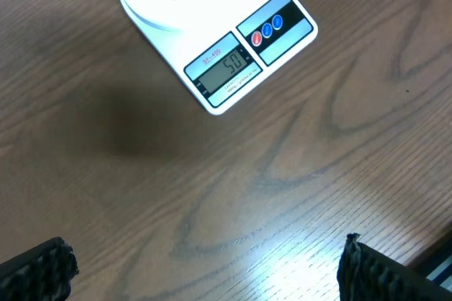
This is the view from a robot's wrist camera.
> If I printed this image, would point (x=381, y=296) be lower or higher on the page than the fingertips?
Point (x=381, y=296) is lower in the image.
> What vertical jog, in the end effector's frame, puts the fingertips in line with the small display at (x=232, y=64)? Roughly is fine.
Should be 28 millimeters up.
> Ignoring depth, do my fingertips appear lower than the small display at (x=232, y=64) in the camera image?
Yes.
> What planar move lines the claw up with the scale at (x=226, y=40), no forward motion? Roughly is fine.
Move 20 millimeters to the right and 51 millimeters up.
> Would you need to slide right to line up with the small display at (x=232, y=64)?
yes
